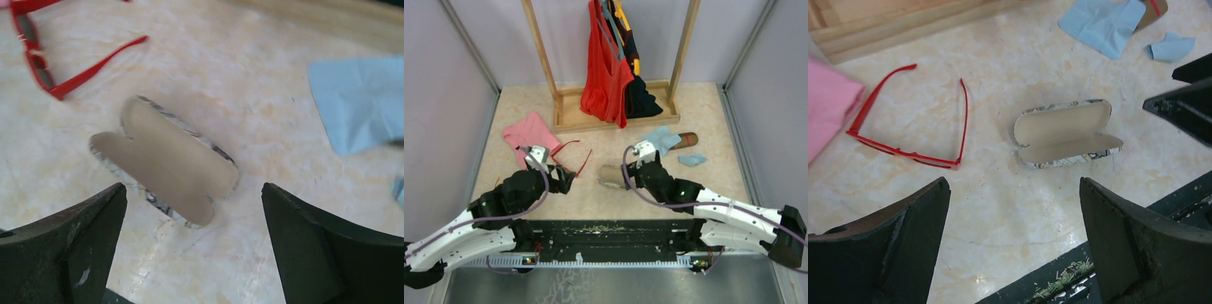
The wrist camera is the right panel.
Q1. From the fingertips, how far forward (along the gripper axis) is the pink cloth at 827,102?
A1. 17.4 cm forward.

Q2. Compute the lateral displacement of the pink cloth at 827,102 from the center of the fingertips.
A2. I'd say 24.8 cm to the left.

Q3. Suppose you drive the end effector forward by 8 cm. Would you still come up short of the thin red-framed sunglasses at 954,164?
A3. Yep.

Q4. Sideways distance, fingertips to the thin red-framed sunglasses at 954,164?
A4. I'd say 7.6 cm to the left.

